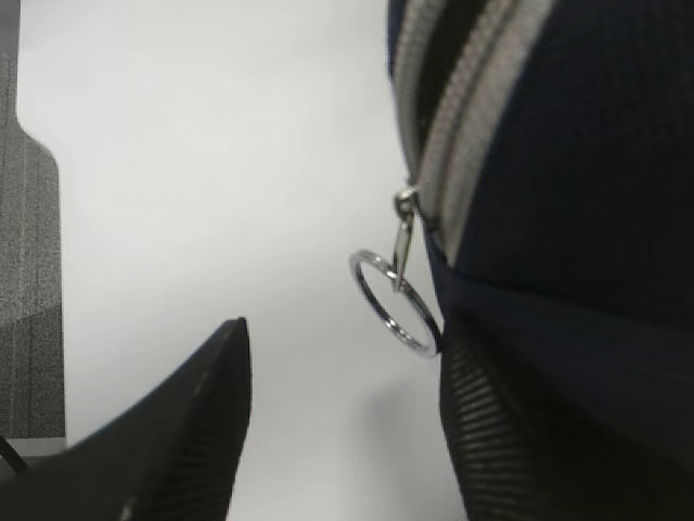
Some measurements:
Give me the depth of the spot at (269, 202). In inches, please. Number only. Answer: 9.7
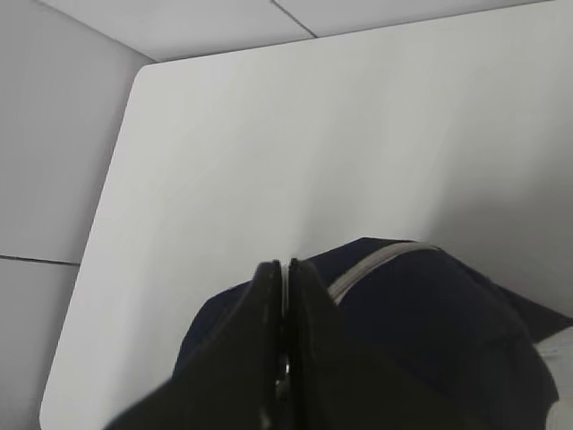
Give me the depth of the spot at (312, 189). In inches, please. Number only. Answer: 17.2
